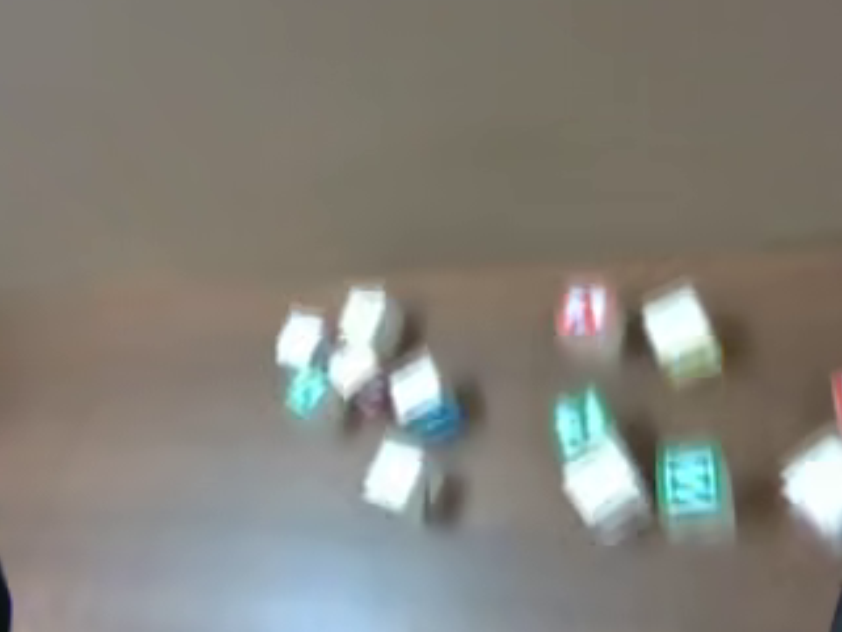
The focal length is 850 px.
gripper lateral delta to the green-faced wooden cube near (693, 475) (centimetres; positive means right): +12.6
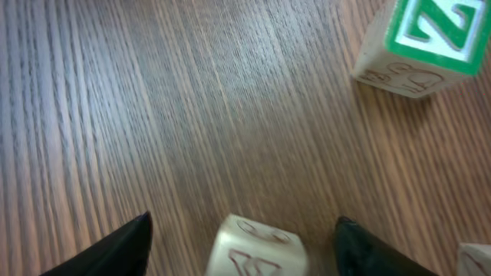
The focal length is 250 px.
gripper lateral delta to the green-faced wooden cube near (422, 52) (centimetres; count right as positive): +5.8
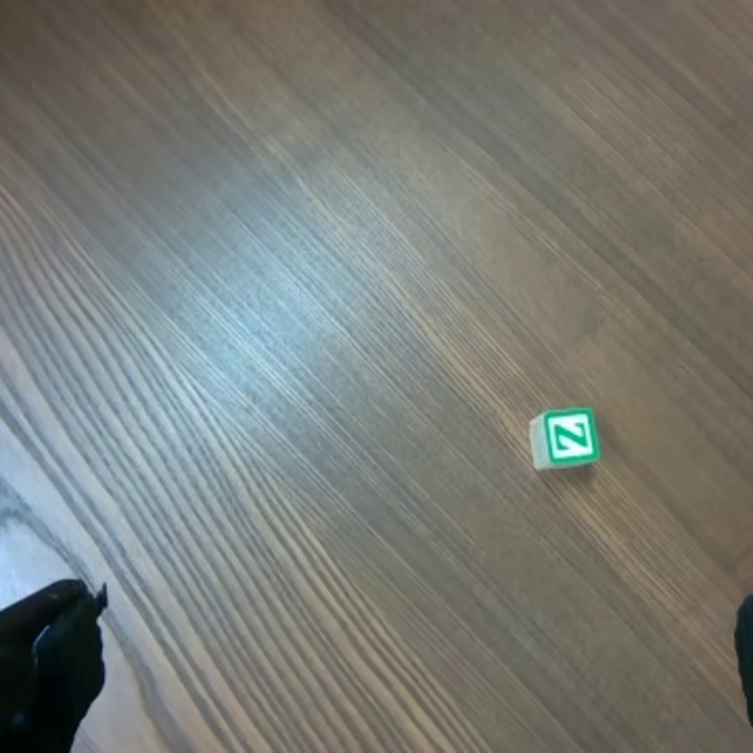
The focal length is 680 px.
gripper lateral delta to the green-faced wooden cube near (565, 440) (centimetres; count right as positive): +7.3
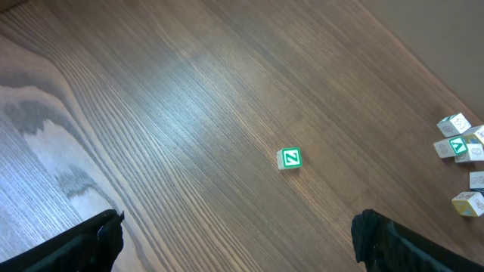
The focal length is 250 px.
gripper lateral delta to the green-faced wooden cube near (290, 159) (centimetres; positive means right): +7.3
